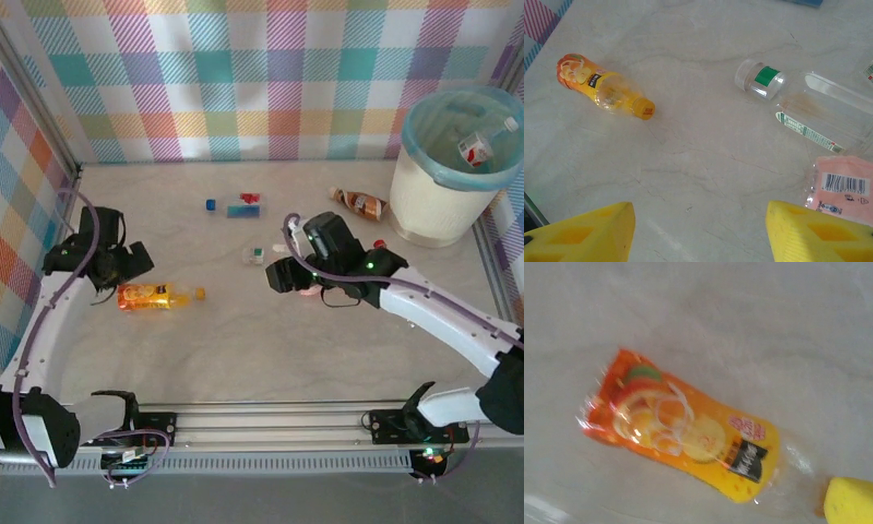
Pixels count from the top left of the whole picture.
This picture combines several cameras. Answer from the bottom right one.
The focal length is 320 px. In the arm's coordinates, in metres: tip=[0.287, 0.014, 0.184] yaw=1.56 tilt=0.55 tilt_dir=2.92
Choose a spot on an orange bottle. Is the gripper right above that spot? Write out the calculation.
Orange bottle: at (680, 434)
Spot straight below the gripper: (644, 444)
Offset right in the image ≈ 0.023 m
Offset up in the image ≈ 0.006 m
Image right, in the arm's axes = (cos(yaw), sin(yaw)) = (cos(1.56), sin(1.56)) = (0.011, 1.000)
Image up, in the arm's axes = (-sin(yaw), cos(yaw)) = (-1.000, 0.011)
Move = offset right * image right + offset up * image up = 0.023 * (0.011, 1.000) + 0.006 * (-1.000, 0.011) = (-0.006, 0.023) m
New position = tip + move = (0.287, 0.014) + (-0.006, 0.023) = (0.281, 0.037) m
Distance to move = sqrt((-0.006)^2 + 0.023^2) = 0.024 m
Lined up (within 0.02 m)? 0.024 >= 0.02, so no
